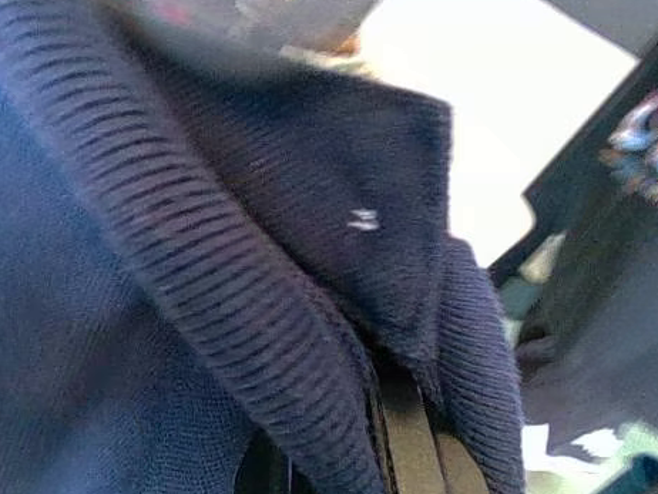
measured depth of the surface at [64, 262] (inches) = 3.4
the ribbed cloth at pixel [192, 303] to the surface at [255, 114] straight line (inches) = 1.2
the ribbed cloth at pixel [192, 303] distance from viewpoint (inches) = 2.5
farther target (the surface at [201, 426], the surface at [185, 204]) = surface at [201, 426]
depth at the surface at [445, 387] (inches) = 3.2
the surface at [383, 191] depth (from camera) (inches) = 3.1
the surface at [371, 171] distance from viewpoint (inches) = 3.1
